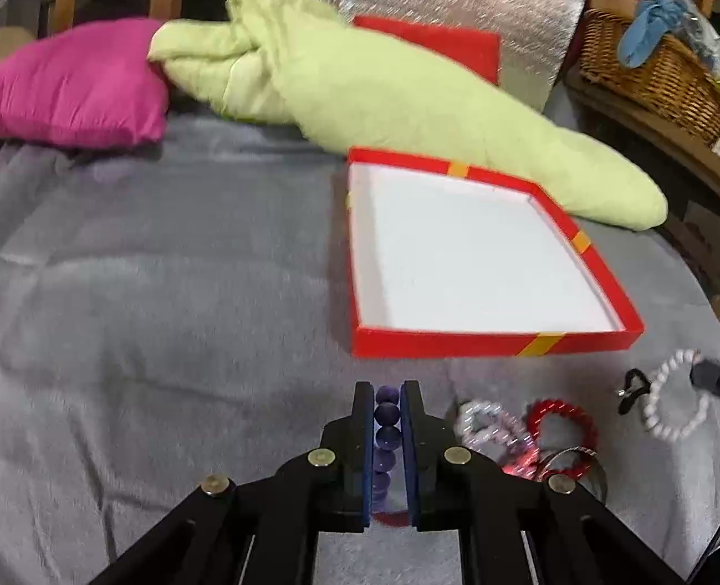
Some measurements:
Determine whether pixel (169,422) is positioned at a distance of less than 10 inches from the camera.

Yep.

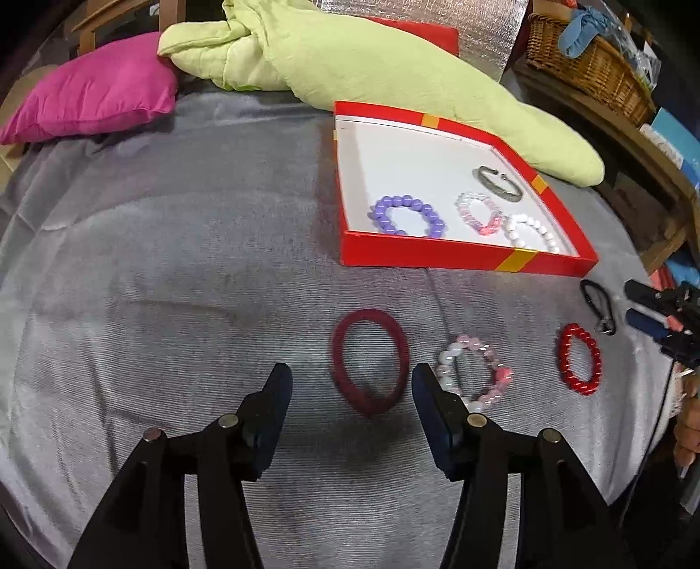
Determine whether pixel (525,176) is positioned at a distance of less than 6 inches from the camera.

Nope.

